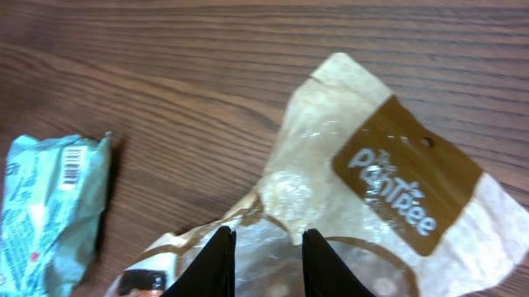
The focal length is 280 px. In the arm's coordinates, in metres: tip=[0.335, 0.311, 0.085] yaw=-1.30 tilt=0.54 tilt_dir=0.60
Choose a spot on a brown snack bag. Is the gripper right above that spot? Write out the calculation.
Brown snack bag: at (367, 180)
Where the gripper would land: (300, 208)
Offset right in the image ~ 0.037 m
Offset up in the image ~ 0.018 m
Image right, in the arm's axes = (cos(yaw), sin(yaw)) = (cos(-1.30), sin(-1.30)) = (0.267, -0.964)
Image up, in the arm's axes = (-sin(yaw), cos(yaw)) = (0.964, 0.267)
Move = offset right * image right + offset up * image up = 0.037 * (0.267, -0.964) + 0.018 * (0.964, 0.267) = (0.027, -0.031) m
New position = tip + move = (0.335, 0.311) + (0.027, -0.031) = (0.362, 0.280) m
Length of the move = sqrt(0.027**2 + (-0.031)**2) = 0.041 m
Lined up (within 0.02 m)? 0.041 >= 0.02, so no
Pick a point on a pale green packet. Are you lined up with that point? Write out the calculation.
Pale green packet: at (57, 167)
Where the gripper would land: (300, 208)
Offset right in the image ~ -0.162 m
Offset up in the image ~ 0.021 m
Image right, in the arm's axes = (cos(yaw), sin(yaw)) = (cos(-1.30), sin(-1.30)) = (0.267, -0.964)
Image up, in the arm's axes = (-sin(yaw), cos(yaw)) = (0.964, 0.267)
Move = offset right * image right + offset up * image up = -0.162 * (0.267, -0.964) + 0.021 * (0.964, 0.267) = (-0.023, 0.162) m
New position = tip + move = (0.335, 0.311) + (-0.023, 0.162) = (0.312, 0.473) m
Length of the move = sqrt((-0.023)**2 + 0.162**2) = 0.164 m
Lined up (within 0.02 m)? 0.164 >= 0.02, so no
